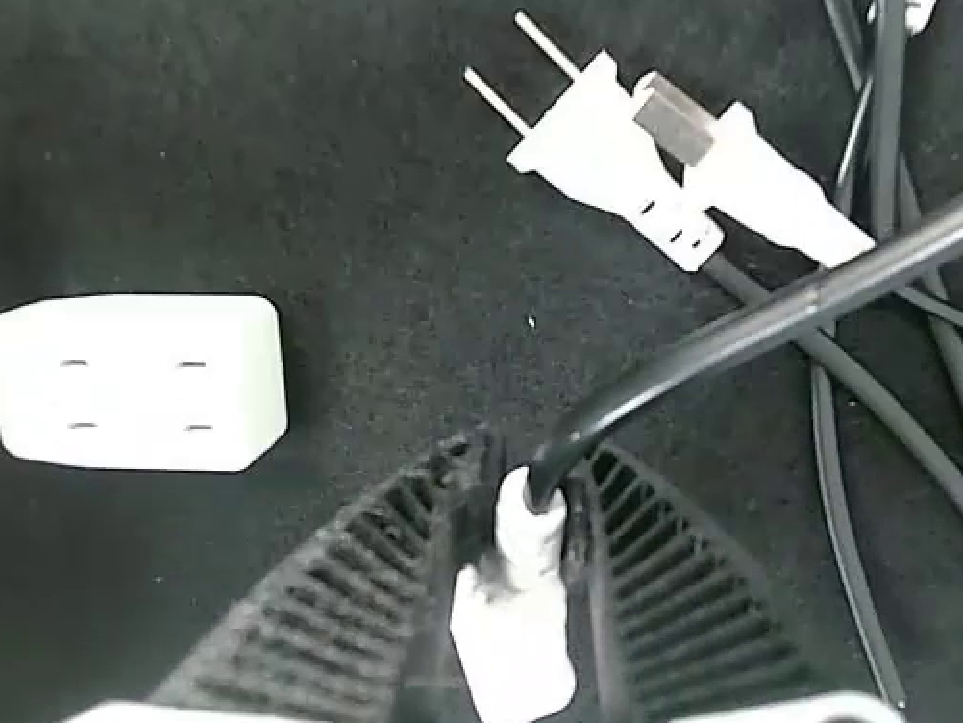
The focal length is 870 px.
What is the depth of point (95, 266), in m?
0.169
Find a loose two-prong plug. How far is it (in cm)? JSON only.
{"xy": [614, 141], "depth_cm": 14.7}
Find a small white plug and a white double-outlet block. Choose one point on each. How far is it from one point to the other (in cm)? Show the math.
Small white plug: pixel (510, 602), depth ≈ 12.9 cm
White double-outlet block: pixel (129, 383), depth ≈ 15.4 cm
Difference in the image plane ≈ 7.5 cm
Depth difference = 15.4 - 12.9 = 2.5 cm
Distance = sqrt(difference in the image plane^2 + depth difference^2) = sqrt(7.5^2 + 2.5^2) = 7.9 cm
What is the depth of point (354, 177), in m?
0.161
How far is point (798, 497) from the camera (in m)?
0.170
